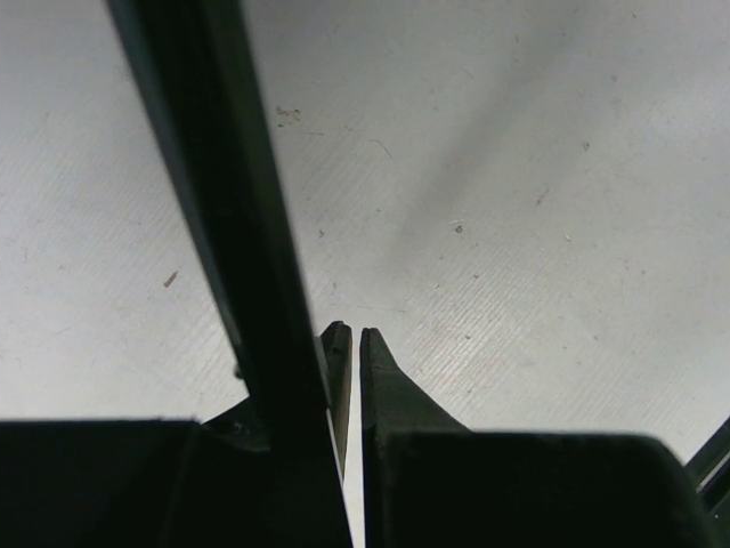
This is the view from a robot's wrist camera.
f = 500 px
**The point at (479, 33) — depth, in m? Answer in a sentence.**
In this image, the depth of the point at (479, 33) is roughly 0.293 meters.

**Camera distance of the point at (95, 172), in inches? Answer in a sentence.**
The estimated depth of the point at (95, 172) from the camera is 12.0 inches.

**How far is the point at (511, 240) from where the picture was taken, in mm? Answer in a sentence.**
Measured from the camera, the point at (511, 240) is 308 millimeters away.

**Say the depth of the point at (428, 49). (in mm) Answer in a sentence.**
Seen from the camera, the point at (428, 49) lies at a depth of 294 millimeters.

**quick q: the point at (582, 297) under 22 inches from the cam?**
Yes.

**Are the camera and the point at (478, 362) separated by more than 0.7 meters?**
No.

